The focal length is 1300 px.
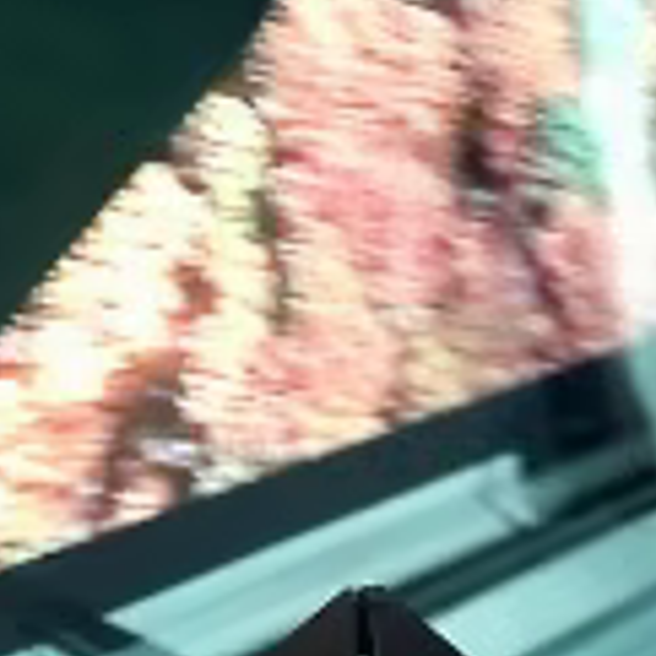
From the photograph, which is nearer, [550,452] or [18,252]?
[18,252]

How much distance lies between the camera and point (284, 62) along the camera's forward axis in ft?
1.186

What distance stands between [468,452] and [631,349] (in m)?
0.077

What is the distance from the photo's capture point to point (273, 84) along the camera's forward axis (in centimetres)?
36.0

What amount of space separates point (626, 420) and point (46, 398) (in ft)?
0.729

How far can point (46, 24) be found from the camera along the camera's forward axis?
319 mm

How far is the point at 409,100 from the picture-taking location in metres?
0.386

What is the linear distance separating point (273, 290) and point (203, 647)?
0.105 metres

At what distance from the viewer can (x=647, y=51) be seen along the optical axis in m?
0.441

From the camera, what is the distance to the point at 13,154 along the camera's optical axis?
316mm

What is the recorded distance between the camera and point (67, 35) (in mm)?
322

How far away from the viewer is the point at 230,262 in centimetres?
35.6

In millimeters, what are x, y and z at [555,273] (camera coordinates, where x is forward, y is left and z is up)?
(426, -74, 18)

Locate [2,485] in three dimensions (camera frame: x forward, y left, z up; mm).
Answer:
(325, 82, -39)

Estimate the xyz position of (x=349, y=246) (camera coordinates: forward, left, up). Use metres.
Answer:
(0.378, -0.006, 0.023)

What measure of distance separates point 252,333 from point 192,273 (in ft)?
0.082

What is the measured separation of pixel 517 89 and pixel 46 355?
173 mm

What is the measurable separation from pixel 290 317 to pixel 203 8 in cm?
8.6

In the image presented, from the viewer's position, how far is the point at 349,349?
38.1cm
